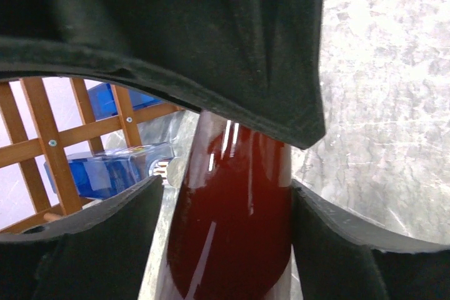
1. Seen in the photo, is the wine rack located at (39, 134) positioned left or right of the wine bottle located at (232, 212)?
left
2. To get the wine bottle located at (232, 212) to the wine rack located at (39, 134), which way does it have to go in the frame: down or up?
up
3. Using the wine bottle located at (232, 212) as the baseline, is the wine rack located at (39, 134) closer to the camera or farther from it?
farther
